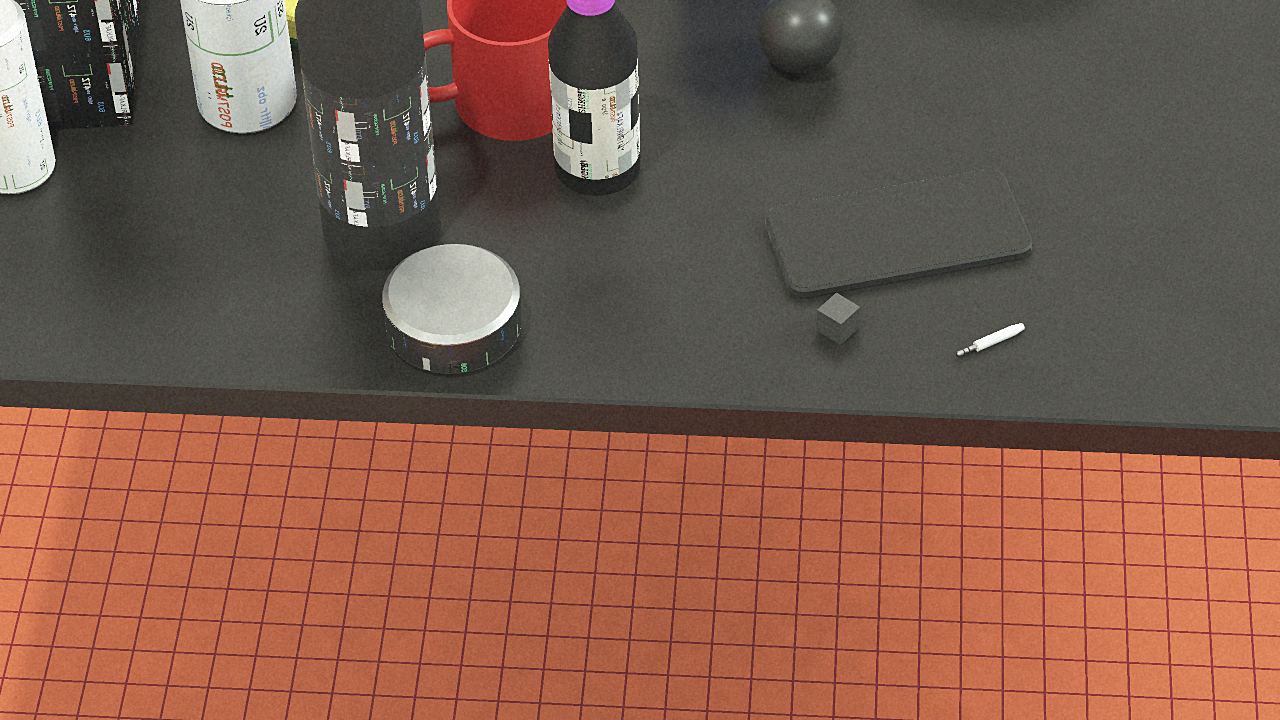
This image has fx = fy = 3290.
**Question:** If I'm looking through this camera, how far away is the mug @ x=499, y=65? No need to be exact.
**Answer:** Around 7 ft.

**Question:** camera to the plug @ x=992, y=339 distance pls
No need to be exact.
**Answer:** Around 7 ft.

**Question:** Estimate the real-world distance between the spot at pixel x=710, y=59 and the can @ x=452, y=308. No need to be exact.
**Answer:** Around 1 ft.

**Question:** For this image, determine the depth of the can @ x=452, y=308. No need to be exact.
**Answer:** Around 7 ft.

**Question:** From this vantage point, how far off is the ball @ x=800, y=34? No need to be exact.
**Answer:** Around 7 ft.

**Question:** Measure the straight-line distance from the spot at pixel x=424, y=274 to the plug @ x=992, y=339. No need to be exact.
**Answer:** Around 1 ft.

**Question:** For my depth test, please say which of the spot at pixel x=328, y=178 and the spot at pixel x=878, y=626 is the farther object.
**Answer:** The spot at pixel x=878, y=626.

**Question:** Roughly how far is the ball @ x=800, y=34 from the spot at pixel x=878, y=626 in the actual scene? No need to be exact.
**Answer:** Around 2 ft.

